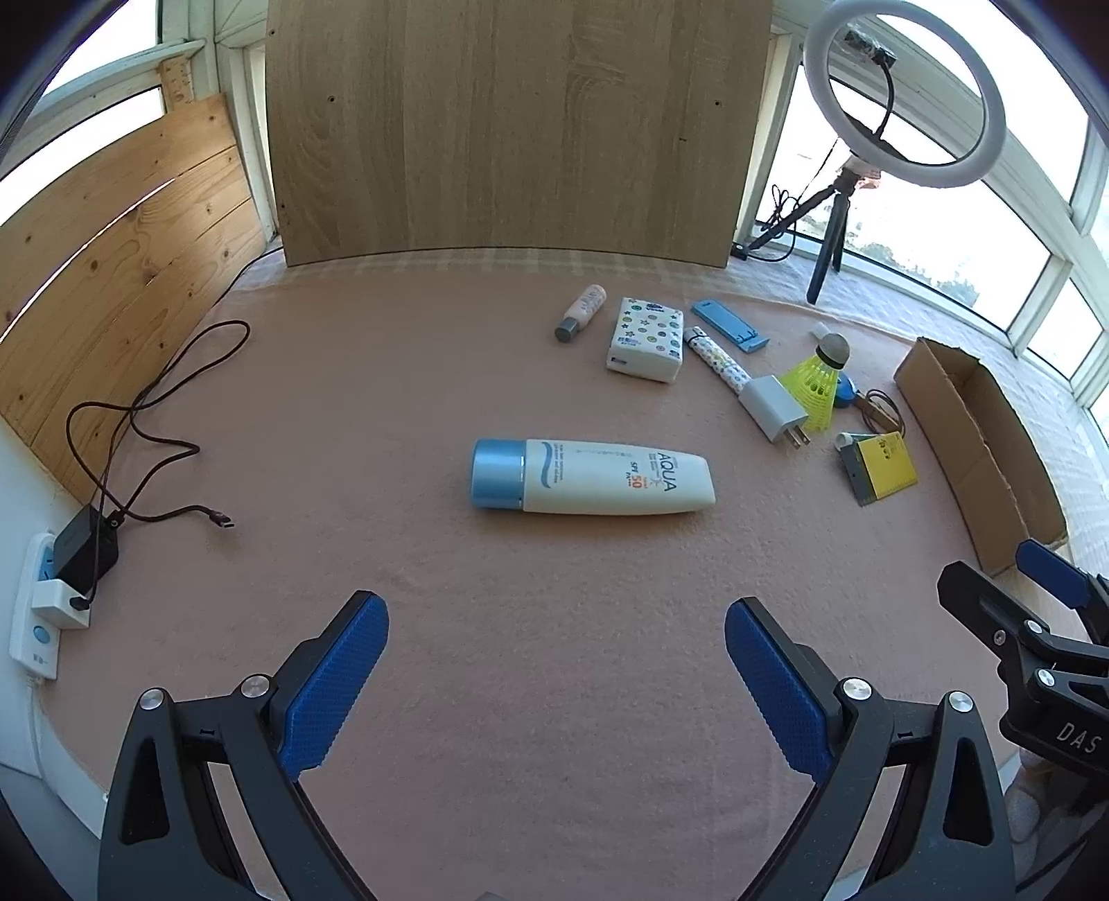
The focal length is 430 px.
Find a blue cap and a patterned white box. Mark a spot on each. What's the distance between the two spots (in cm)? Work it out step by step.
Blue cap: pixel (498, 475), depth ≈ 24.7 cm
Patterned white box: pixel (647, 338), depth ≈ 32.9 cm
Offset in the image plane ≈ 15.3 cm
Depth offset = 32.9 - 24.7 = 8.2 cm
Straight-line distance = √(offset in the image plane² + depth offset²) = √(15.3² + 8.2²) = 17.4 cm
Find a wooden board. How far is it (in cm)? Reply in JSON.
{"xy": [513, 132], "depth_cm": 36.4}
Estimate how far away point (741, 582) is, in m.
0.25
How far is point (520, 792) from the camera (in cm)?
17.3
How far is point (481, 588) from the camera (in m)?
0.24
